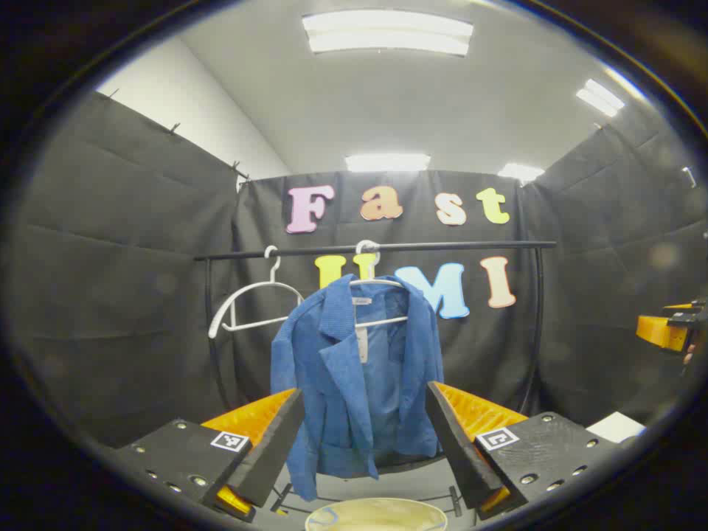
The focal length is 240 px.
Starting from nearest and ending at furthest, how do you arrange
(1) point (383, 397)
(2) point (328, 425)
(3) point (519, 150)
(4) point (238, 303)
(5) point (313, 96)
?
(2) point (328, 425) → (1) point (383, 397) → (4) point (238, 303) → (5) point (313, 96) → (3) point (519, 150)

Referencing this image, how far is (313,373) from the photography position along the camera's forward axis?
39.3 centimetres

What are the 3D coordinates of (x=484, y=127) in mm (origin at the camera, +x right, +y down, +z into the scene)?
(1548, -1909, 2053)

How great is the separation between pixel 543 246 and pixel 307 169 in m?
3.491

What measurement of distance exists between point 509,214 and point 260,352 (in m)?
1.563

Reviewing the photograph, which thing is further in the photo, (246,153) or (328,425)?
(246,153)

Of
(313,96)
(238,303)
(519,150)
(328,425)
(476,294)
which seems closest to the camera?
(328,425)

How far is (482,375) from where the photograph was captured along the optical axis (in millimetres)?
894

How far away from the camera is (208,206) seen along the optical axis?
3.779ft

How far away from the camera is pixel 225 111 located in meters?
1.542

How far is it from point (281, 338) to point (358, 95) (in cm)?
271.9

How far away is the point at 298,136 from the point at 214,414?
10.574ft

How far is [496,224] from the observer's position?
3.432 ft

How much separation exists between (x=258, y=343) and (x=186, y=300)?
0.453 meters

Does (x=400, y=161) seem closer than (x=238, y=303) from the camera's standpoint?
No

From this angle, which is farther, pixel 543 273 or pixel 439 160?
pixel 439 160

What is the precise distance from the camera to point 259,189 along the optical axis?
1388mm

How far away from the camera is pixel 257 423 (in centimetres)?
9.0

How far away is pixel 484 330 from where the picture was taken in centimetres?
93.9

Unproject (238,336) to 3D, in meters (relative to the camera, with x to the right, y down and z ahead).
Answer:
(-0.629, 0.433, 1.112)

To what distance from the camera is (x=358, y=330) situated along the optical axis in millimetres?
482

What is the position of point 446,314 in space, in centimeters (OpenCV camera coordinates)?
(42.8, 25.8, 101.0)

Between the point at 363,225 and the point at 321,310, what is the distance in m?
0.955
